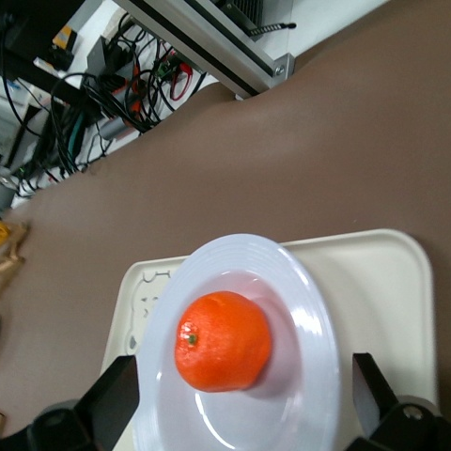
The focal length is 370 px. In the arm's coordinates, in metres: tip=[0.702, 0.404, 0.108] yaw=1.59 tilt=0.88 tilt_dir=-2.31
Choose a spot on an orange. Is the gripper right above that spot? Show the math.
Orange: at (223, 348)
Going straight down, the gripper lands at: (362, 369)
Gap right in the picture: about -0.076 m
Gap up in the picture: about 0.016 m
Picture right, in the arm's axes = (cos(yaw), sin(yaw)) = (cos(1.59), sin(1.59)) = (-0.019, 1.000)
Picture up, in the arm's axes = (-sin(yaw), cos(yaw)) = (-1.000, -0.019)
Move = gap right * picture right + gap up * picture up = -0.076 * (-0.019, 1.000) + 0.016 * (-1.000, -0.019) = (-0.015, -0.076) m
Goal = tip + move = (0.702, 0.404) + (-0.015, -0.076) = (0.687, 0.328) m
Distance to move = sqrt((-0.015)^2 + (-0.076)^2) = 0.077 m
Lined up (within 0.02 m)? 0.077 >= 0.02, so no
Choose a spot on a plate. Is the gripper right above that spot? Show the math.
Plate: at (289, 411)
Going straight down, the gripper lands at: (362, 369)
Gap right in the picture: about -0.061 m
Gap up in the picture: about -0.024 m
Picture right, in the arm's axes = (cos(yaw), sin(yaw)) = (cos(1.59), sin(1.59)) = (-0.019, 1.000)
Picture up, in the arm's axes = (-sin(yaw), cos(yaw)) = (-1.000, -0.019)
Move = gap right * picture right + gap up * picture up = -0.061 * (-0.019, 1.000) + (-0.024) * (-1.000, -0.019) = (0.025, -0.061) m
Goal = tip + move = (0.702, 0.404) + (0.025, -0.061) = (0.727, 0.343) m
Distance to move = sqrt(0.025^2 + (-0.061)^2) = 0.066 m
Lined up (within 0.02 m)? 0.066 >= 0.02, so no
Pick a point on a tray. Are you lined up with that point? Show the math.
Tray: at (373, 276)
Going straight down, the gripper lands at: (362, 369)
Gap right in the picture: about 0.019 m
Gap up in the picture: about 0.059 m
Picture right, in the arm's axes = (cos(yaw), sin(yaw)) = (cos(1.59), sin(1.59)) = (-0.019, 1.000)
Picture up, in the arm's axes = (-sin(yaw), cos(yaw)) = (-1.000, -0.019)
Move = gap right * picture right + gap up * picture up = 0.019 * (-0.019, 1.000) + 0.059 * (-1.000, -0.019) = (-0.059, 0.018) m
Goal = tip + move = (0.702, 0.404) + (-0.059, 0.018) = (0.643, 0.422) m
Distance to move = sqrt((-0.059)^2 + 0.018^2) = 0.062 m
Lined up (within 0.02 m)? 0.062 >= 0.02, so no
